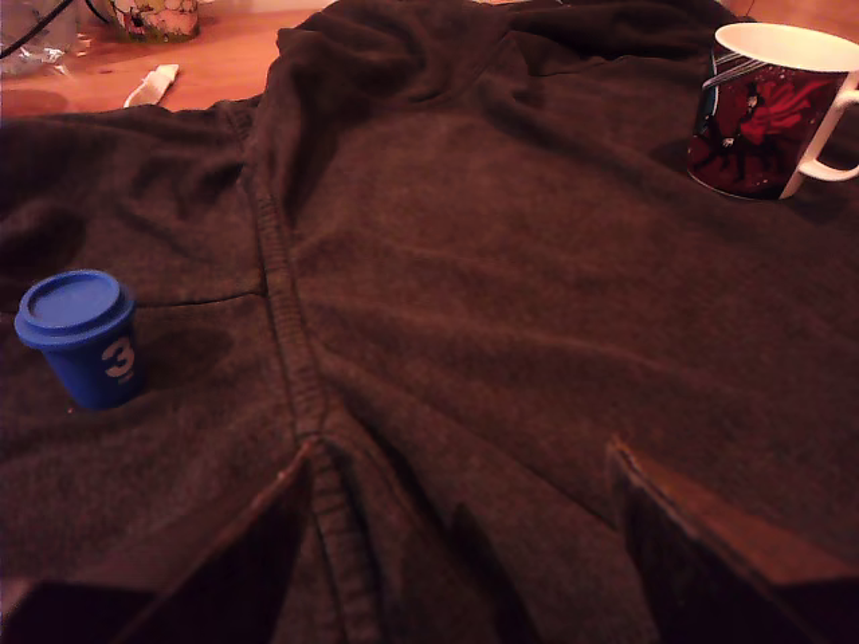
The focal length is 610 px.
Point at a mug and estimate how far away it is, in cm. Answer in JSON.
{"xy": [767, 114], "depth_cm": 33.3}
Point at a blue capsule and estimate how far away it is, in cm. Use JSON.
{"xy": [81, 336], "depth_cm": 19.6}
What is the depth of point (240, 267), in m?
0.284
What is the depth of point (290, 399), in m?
0.222
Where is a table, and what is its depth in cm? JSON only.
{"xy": [215, 70], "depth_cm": 48.2}
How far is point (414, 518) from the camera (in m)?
0.186
